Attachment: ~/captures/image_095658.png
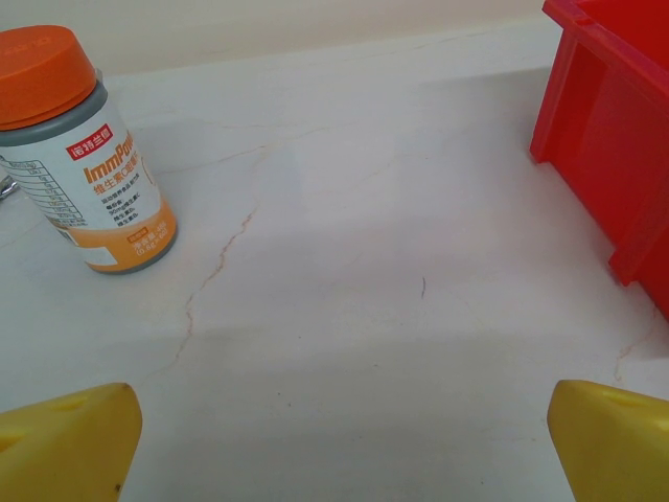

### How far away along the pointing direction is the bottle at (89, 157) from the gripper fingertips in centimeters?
10.4cm

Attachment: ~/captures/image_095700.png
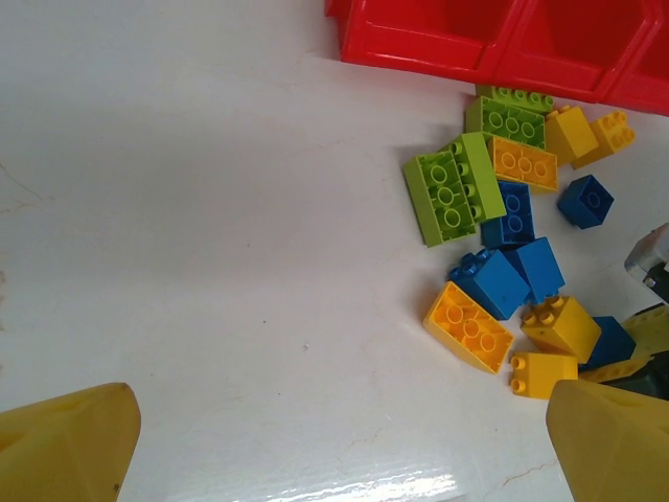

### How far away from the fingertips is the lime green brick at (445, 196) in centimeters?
22.6cm

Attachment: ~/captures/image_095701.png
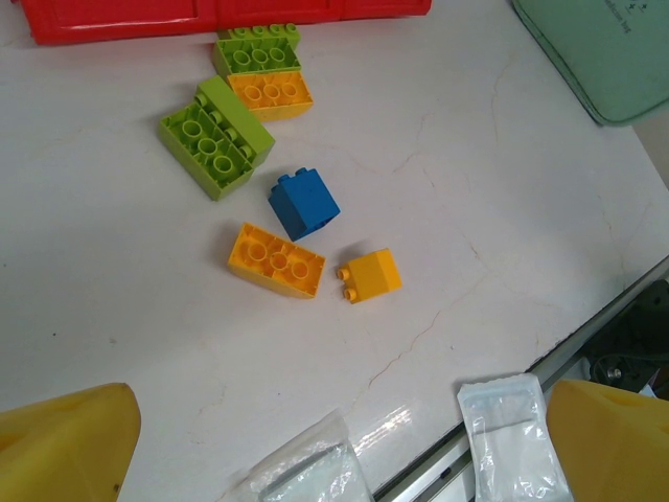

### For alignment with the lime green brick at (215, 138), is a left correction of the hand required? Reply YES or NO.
YES

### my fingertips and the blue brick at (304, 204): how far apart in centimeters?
20.8cm

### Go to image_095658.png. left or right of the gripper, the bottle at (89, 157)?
Left

